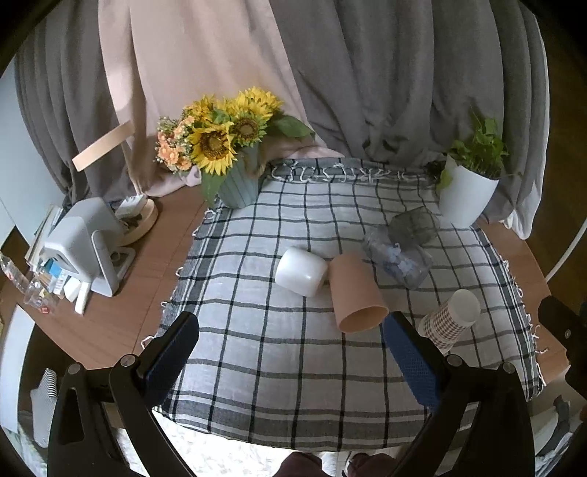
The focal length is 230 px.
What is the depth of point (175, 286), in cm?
39.9
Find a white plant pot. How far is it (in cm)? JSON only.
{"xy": [466, 195], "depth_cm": 37.0}
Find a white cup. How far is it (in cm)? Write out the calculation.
Pixel: (302, 270)
Edge pixels: (279, 261), (323, 282)
Size in the image = sqrt((323 - 279)**2 + (282 - 261)**2) = 49 px
Real size ~ 7.2 cm
Distance from the camera = focal length * real size / size in the image = 230 * 7.2 / 49 = 33.8 cm
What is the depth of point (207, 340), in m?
0.317
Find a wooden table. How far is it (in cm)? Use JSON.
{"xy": [147, 257], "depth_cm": 46.0}
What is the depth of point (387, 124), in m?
0.465
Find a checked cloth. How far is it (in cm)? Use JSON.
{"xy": [279, 352], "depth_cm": 30.0}
